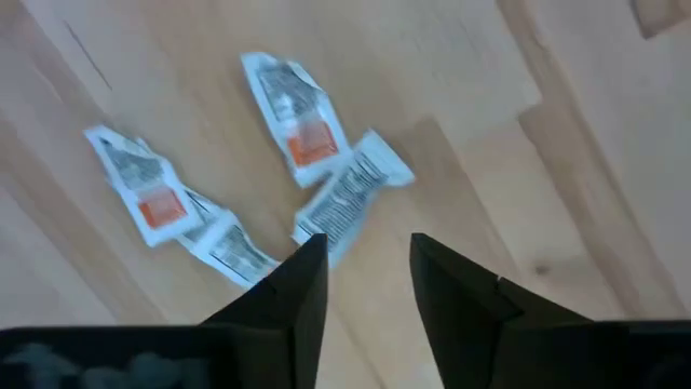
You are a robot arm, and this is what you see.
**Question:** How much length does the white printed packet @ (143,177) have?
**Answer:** About 0.056 meters.

